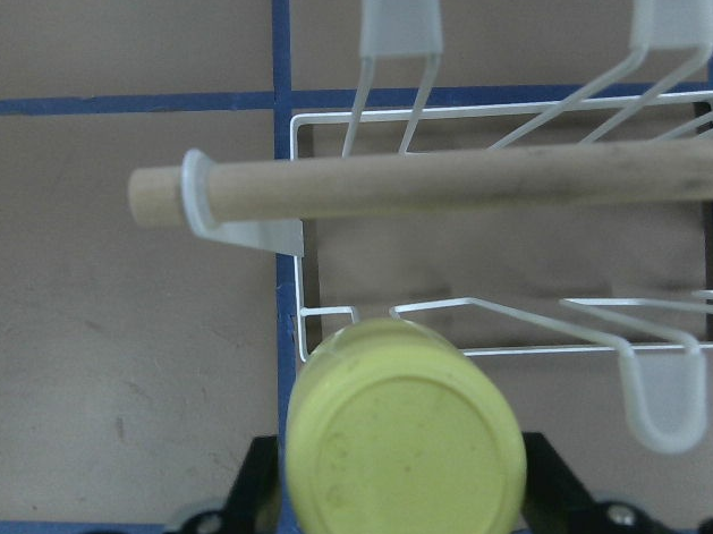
Q: Taking depth into account, what's the distance between pixel (x=35, y=179) and pixel (x=611, y=28) in inches? Reply in plain English.
A: They're about 12.9 inches apart.
Q: Quick check: how far is pixel (x=186, y=387) from pixel (x=156, y=89) in inches? Reply in plain English.
A: It comes to 6.6 inches.
Q: distance from camera to pixel (x=186, y=387) in inches? Reply in plain English.
A: Approximately 11.4 inches.
Q: I'm wondering how far pixel (x=127, y=378) is from pixel (x=549, y=362). Report lengths in inches. Reply in plain English.
A: I get 9.1 inches.
